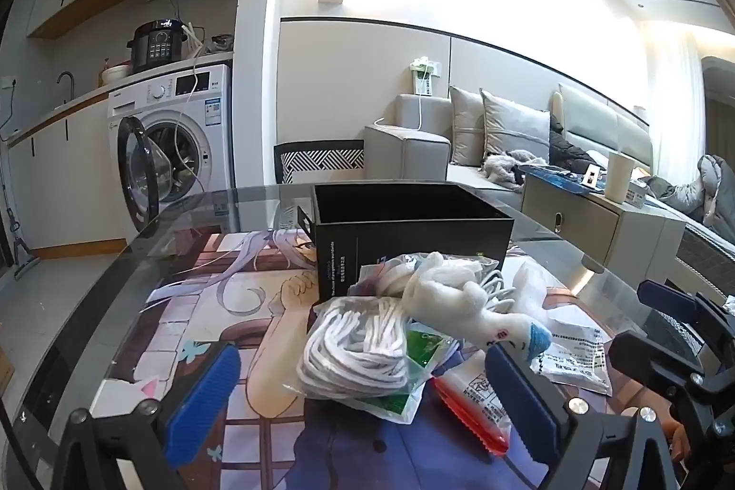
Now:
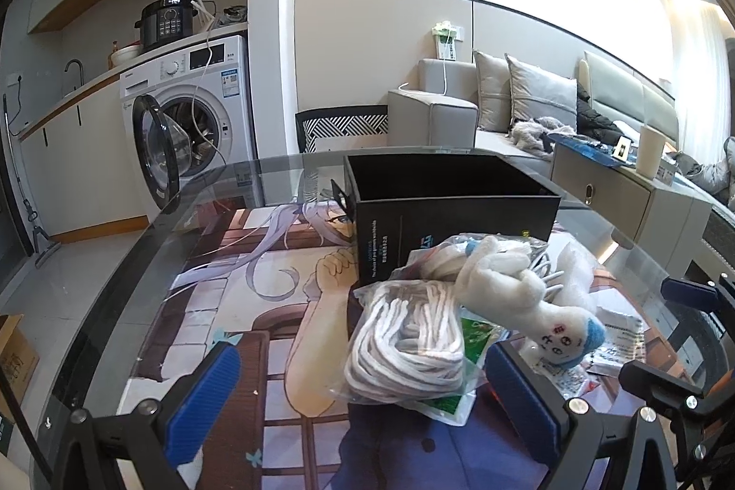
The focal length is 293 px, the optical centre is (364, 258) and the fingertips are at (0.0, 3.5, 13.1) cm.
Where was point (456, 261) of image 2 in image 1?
[406, 278]
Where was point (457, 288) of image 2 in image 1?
[404, 300]
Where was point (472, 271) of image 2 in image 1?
[417, 283]
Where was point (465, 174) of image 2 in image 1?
[423, 200]
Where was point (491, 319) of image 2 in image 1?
[438, 329]
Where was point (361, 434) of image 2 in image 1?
[314, 434]
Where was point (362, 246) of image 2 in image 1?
[322, 266]
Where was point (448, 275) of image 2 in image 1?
[400, 292]
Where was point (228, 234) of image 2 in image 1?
[202, 256]
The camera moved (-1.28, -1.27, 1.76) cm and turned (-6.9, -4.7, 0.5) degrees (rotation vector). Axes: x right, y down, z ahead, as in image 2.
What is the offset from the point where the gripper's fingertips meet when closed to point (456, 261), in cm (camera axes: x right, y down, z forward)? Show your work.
Match in image 1: (406, 278)
Lens distortion: too large to triangulate
Estimated depth ≈ 16.4 cm
Right of the camera ≈ 5.3 cm
Down from the camera ≈ 0.2 cm
From the fingertips = (right, down, depth) − fingertips = (5.3, 0.2, 16.4) − (0.0, 3.5, 13.1) = (5.3, -3.3, 3.3) cm
Between the fingers? no
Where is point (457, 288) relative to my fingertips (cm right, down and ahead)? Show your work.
Match in image 1: (404, 300)
Lens distortion: too large to triangulate
Estimated depth ≈ 15.3 cm
Right of the camera ≈ 5.1 cm
Down from the camera ≈ 1.6 cm
From the fingertips = (right, down, depth) − fingertips = (5.1, 1.6, 15.3) − (0.0, 3.5, 13.1) = (5.1, -1.9, 2.2) cm
Between the fingers? no
